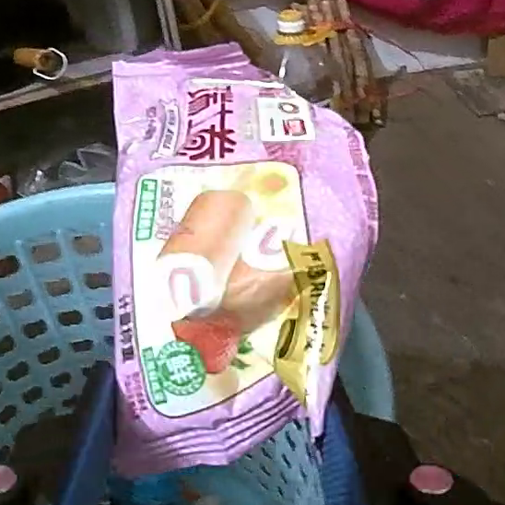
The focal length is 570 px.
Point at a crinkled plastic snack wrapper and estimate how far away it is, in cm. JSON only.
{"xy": [245, 191], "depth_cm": 12.9}
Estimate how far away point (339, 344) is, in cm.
10.9
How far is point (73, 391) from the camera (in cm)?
35.4
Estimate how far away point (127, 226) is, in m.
0.129
